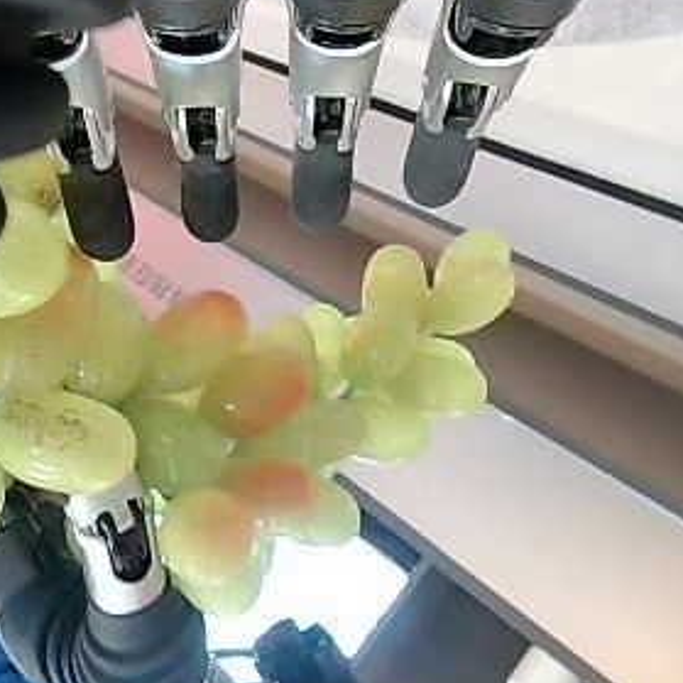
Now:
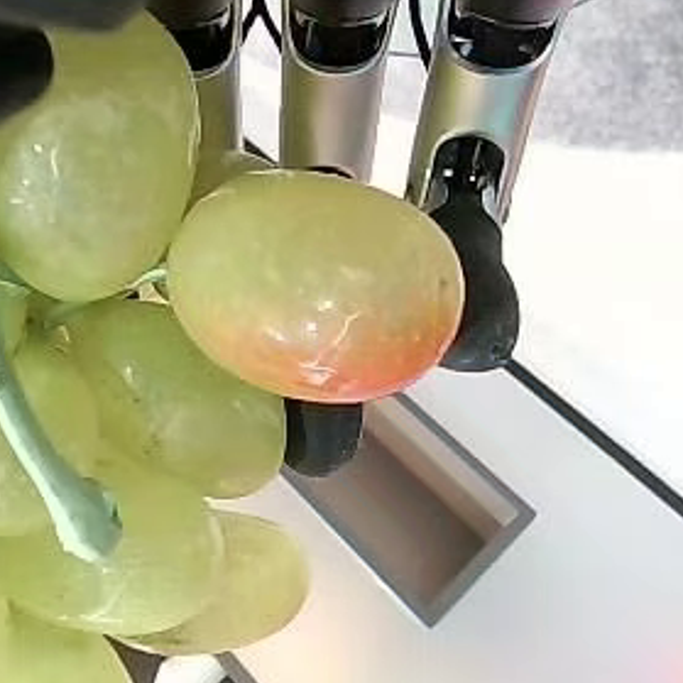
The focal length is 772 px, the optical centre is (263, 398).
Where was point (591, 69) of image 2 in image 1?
out of view
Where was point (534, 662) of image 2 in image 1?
out of view
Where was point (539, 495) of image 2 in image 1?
out of view
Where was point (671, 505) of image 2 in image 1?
out of view
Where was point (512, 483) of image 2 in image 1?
out of view
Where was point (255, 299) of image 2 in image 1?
moved
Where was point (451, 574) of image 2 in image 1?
out of view
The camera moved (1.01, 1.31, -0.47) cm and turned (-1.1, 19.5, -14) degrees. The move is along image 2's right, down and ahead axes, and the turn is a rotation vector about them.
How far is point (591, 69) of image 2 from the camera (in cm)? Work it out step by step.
Match in image 1: out of view, so can't triangulate
Estimated depth: about 100.8 cm
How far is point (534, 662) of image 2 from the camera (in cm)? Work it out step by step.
Match in image 1: out of view, so can't triangulate
Estimated depth: about 131.9 cm
